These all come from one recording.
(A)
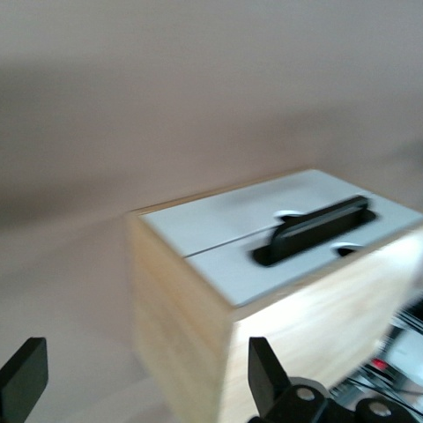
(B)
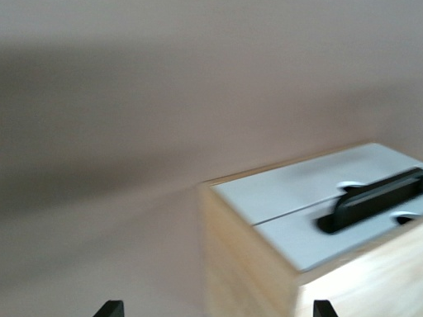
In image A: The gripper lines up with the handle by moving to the right.
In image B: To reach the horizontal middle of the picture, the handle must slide left.
